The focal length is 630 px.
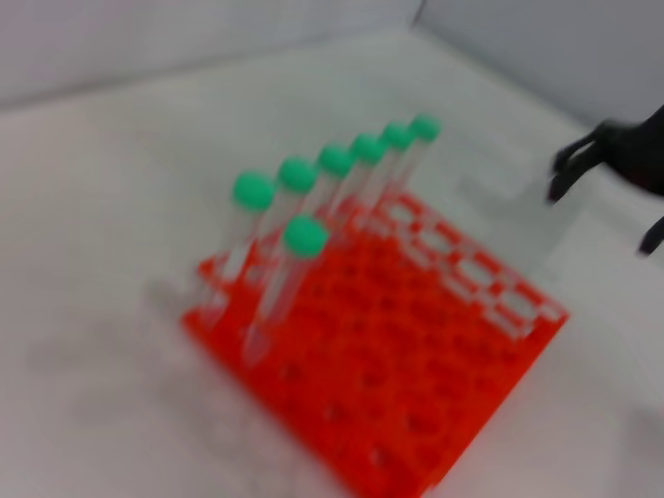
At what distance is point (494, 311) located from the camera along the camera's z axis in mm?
419

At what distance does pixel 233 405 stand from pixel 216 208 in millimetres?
164

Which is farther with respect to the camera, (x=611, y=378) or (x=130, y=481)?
(x=611, y=378)

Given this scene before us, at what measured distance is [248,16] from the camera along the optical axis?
0.619 metres

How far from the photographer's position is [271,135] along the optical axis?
0.555m

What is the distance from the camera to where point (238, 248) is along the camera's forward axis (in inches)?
12.35

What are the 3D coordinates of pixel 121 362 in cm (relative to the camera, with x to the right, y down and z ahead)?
(-10.5, 5.7, 33.0)

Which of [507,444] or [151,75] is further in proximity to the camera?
[151,75]

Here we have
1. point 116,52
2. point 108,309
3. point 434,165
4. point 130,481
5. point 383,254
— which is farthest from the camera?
point 434,165

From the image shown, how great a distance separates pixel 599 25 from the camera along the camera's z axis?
0.859 meters

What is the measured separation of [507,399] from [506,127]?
1.465ft

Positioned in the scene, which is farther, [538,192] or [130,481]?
[538,192]

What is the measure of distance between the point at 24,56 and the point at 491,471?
403 millimetres

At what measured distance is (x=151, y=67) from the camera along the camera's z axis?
0.547 meters

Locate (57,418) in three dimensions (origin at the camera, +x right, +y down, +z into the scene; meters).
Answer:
(-0.124, 0.077, 0.295)

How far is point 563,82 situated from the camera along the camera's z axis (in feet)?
2.980

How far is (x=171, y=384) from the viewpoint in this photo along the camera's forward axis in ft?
1.087

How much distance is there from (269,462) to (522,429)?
0.174 metres

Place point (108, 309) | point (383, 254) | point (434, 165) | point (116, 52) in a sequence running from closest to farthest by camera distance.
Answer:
point (108, 309) < point (383, 254) < point (116, 52) < point (434, 165)

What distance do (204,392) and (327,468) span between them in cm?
7.5

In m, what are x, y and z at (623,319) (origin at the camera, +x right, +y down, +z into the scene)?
(0.253, 0.057, 0.543)

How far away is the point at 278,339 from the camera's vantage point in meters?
0.315

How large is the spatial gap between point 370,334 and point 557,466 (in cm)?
15.1
